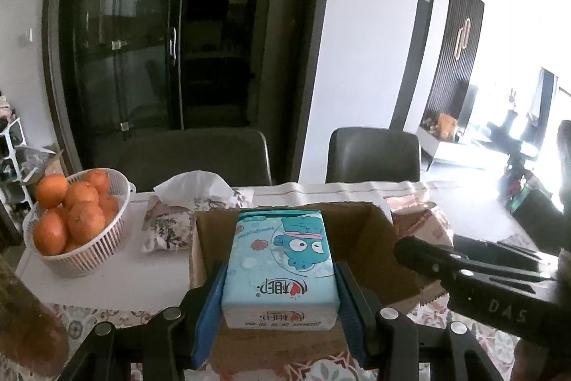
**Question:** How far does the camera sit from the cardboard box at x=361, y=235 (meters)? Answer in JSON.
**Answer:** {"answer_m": 0.342}

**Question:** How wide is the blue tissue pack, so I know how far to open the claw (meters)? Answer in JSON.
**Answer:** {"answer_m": 0.048}

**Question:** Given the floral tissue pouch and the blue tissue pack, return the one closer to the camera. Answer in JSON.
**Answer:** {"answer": "blue tissue pack"}

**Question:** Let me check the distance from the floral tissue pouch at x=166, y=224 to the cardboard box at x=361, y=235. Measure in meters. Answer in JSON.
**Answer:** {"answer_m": 0.309}

